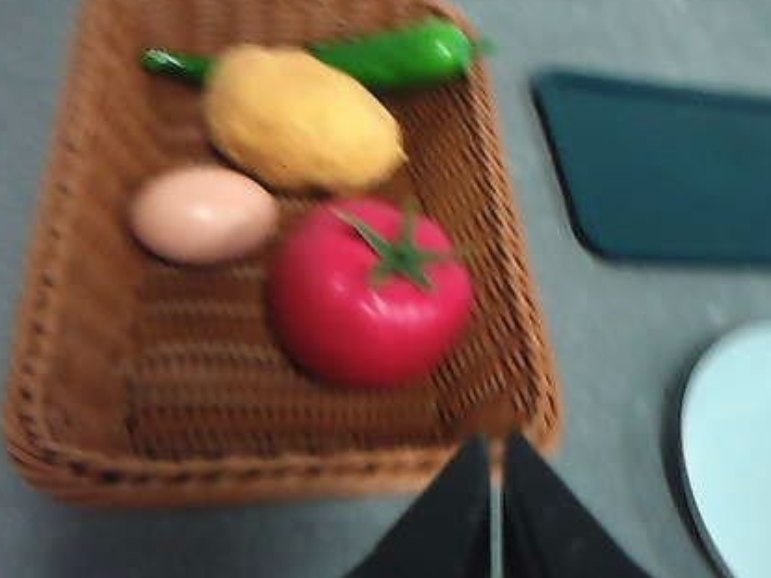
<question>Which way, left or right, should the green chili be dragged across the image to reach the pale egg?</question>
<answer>left</answer>
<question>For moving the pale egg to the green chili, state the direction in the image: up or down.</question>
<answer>up</answer>
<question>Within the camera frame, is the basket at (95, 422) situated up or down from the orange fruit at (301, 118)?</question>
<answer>down</answer>
